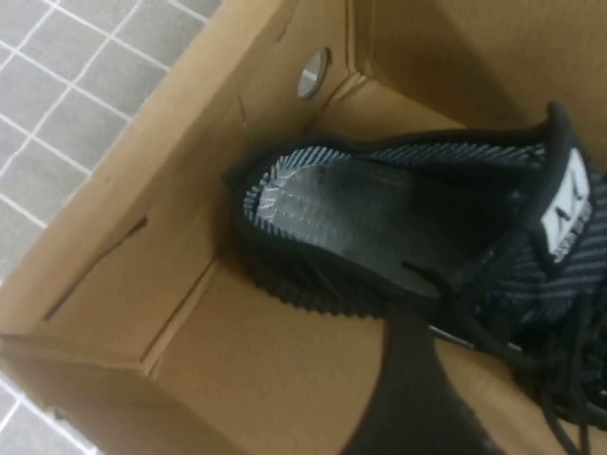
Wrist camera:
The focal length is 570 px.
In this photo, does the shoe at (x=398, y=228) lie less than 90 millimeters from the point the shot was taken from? No
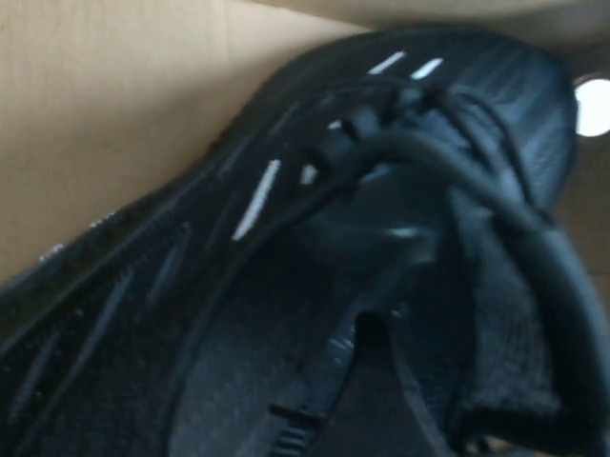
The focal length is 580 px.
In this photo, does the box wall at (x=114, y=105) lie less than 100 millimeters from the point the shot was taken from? No
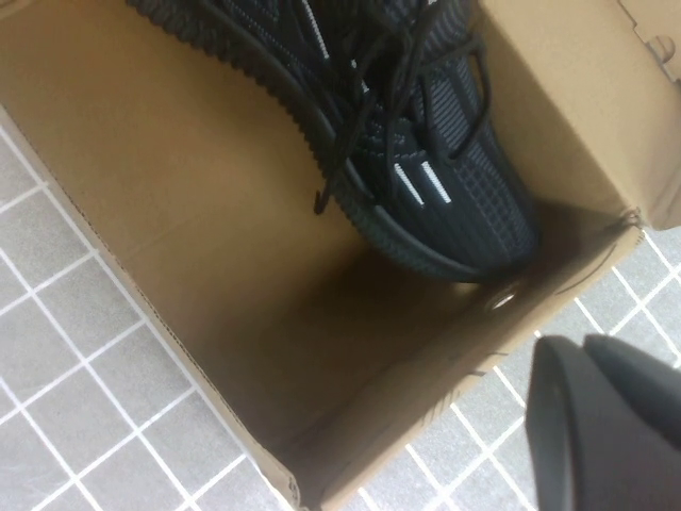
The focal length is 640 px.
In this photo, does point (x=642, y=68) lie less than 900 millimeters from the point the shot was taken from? Yes
